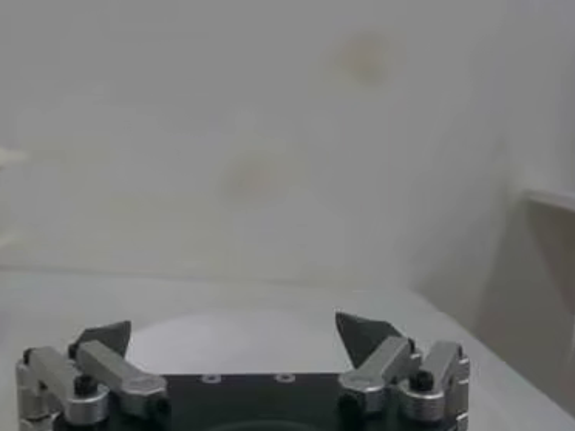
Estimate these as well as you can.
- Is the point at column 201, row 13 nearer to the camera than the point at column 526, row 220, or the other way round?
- The point at column 201, row 13.
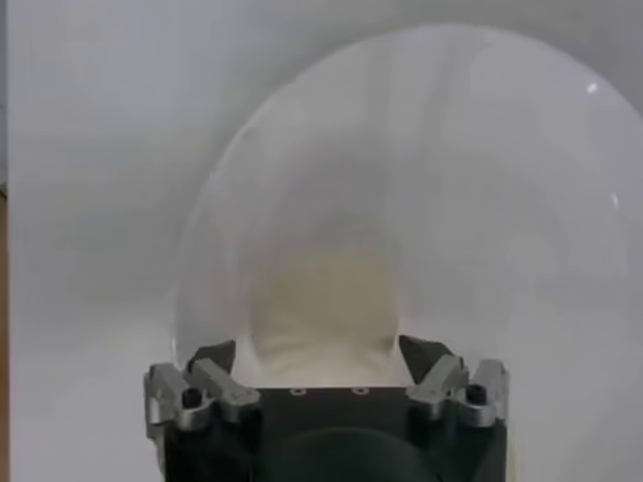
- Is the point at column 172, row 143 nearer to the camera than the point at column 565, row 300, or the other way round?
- The point at column 172, row 143.
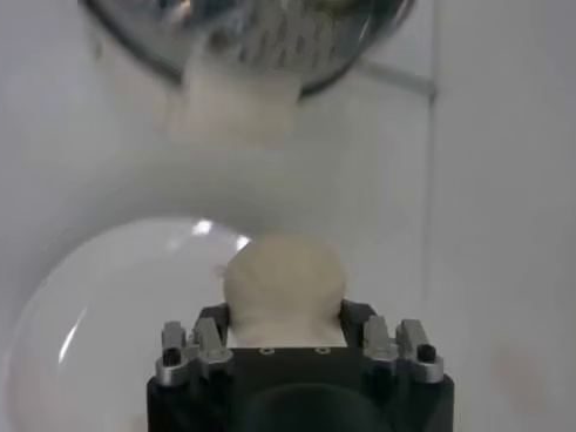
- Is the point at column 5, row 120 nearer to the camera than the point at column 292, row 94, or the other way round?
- The point at column 292, row 94.
